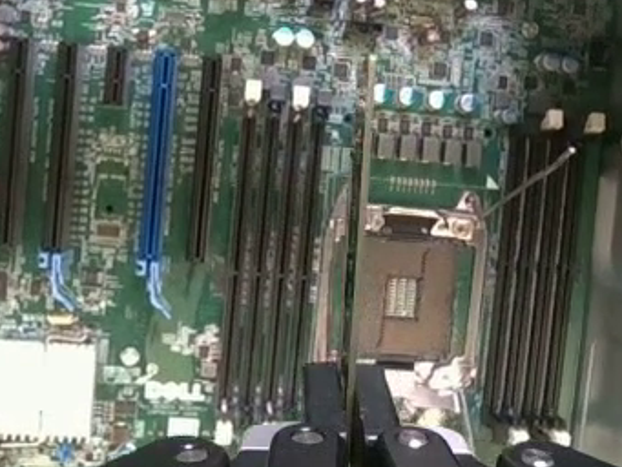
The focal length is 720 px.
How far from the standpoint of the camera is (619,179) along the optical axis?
337 mm

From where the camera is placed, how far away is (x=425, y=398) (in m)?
0.340

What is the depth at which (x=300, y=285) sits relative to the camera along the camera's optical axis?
0.327 meters

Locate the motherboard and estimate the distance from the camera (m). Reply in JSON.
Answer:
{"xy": [92, 289], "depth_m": 0.315}

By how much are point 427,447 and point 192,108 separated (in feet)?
0.747

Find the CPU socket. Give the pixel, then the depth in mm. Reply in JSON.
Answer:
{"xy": [409, 296], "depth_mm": 337}

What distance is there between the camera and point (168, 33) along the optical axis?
0.307 metres

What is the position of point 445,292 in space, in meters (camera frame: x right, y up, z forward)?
(0.062, -0.027, 0.340)

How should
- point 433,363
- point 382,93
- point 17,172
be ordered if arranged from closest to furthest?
point 17,172
point 382,93
point 433,363

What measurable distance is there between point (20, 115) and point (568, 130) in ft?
0.799

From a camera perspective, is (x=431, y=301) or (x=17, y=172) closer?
(x=17, y=172)

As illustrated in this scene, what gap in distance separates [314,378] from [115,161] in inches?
7.71

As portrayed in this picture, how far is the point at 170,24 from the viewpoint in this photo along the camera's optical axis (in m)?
0.307

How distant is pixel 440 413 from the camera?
0.342 m

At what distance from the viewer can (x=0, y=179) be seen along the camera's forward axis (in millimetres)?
295

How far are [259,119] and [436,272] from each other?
10.8 centimetres

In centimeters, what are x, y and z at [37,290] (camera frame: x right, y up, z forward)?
(-12.0, -2.5, 31.1)

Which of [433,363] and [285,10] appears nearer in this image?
[285,10]

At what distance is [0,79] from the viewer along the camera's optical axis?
29.7 cm
